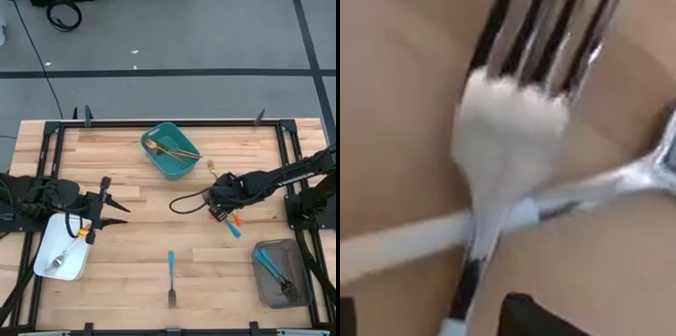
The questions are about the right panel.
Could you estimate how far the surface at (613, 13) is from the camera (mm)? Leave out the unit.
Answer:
143
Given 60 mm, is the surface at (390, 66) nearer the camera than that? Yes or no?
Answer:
no
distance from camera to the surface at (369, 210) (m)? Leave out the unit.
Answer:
0.129
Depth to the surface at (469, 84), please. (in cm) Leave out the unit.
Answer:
13.4
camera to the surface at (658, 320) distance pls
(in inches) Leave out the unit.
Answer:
5.7
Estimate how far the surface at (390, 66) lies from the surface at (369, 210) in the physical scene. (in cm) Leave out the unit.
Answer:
2.9
